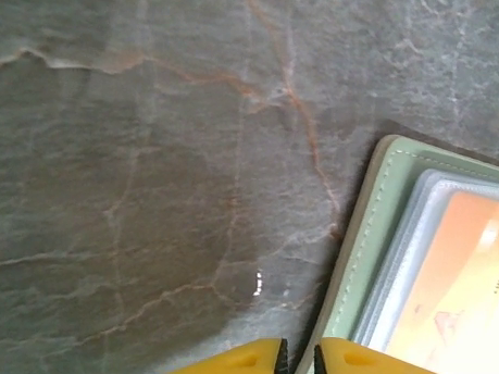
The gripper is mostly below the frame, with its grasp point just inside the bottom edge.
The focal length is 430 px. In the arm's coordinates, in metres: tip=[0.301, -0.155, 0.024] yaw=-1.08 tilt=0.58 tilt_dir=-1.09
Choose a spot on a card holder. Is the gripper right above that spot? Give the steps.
Card holder: at (357, 263)
Spot straight below the gripper: (269, 320)
Error right in the picture ≈ 0.024 m
Error up in the picture ≈ 0.010 m
Picture right, in the arm's axes = (cos(yaw), sin(yaw)) = (cos(-1.08), sin(-1.08)) = (0.471, -0.882)
Picture up, in the arm's axes = (-sin(yaw), cos(yaw)) = (0.882, 0.471)
Move = error right × picture right + error up × picture up = 0.024 × (0.471, -0.882) + 0.010 × (0.882, 0.471) = (0.020, -0.016) m
New position = tip + move = (0.301, -0.155) + (0.020, -0.016) = (0.321, -0.171) m
Length of the move = √(0.020² + (-0.016)²) = 0.026 m
Lined up (within 0.02 m)? 0.026 ≥ 0.02, so no
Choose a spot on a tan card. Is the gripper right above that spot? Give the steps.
Tan card: at (463, 274)
Spot straight below the gripper: (269, 320)
Error right in the picture ≈ 0.063 m
Error up in the picture ≈ -0.007 m (measured in the arm's xy plane; from this camera angle, the point appears above the landing spot)
Picture right, in the arm's axes = (cos(yaw), sin(yaw)) = (cos(-1.08), sin(-1.08)) = (0.471, -0.882)
Picture up, in the arm's axes = (-sin(yaw), cos(yaw)) = (0.882, 0.471)
Move = error right × picture right + error up × picture up = 0.063 × (0.471, -0.882) + (-0.007) × (0.882, 0.471) = (0.023, -0.059) m
New position = tip + move = (0.301, -0.155) + (0.023, -0.059) = (0.324, -0.214) m
Length of the move = √(0.023² + (-0.059)²) = 0.063 m
Lined up (within 0.02 m)? 0.063 ≥ 0.02, so no
